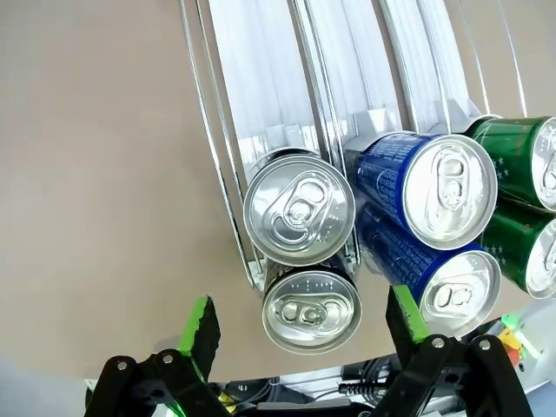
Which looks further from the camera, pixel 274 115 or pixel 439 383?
pixel 274 115

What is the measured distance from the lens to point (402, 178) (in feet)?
0.41

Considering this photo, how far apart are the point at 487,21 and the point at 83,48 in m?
0.40

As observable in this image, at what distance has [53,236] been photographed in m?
0.28

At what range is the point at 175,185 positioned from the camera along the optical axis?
266 mm

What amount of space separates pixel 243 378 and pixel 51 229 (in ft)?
0.88

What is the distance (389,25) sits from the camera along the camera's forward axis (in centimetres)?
22.7

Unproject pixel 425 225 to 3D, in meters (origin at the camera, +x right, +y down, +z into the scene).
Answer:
(0.064, 0.006, 0.127)

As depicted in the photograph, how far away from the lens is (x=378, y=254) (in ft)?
0.66

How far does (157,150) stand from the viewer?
10.19 inches

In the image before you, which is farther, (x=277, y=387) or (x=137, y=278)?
(x=277, y=387)

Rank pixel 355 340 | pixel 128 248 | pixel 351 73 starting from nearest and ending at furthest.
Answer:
pixel 351 73, pixel 128 248, pixel 355 340

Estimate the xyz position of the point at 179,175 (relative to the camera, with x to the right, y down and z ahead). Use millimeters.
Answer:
(-86, -33, 264)

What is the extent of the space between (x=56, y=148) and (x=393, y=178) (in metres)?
0.30

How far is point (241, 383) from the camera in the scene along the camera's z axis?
0.48m

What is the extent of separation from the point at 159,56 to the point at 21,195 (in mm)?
220

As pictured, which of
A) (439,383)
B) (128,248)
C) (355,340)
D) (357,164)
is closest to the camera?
(439,383)

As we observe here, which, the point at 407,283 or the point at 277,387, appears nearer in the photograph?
the point at 407,283

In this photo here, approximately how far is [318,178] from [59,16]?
12.64 inches

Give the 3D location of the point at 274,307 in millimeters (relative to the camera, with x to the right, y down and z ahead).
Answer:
(-1, 48, 155)

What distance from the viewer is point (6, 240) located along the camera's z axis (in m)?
0.28

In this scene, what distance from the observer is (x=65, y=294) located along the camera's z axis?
29.7cm

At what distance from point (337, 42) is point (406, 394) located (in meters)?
0.25
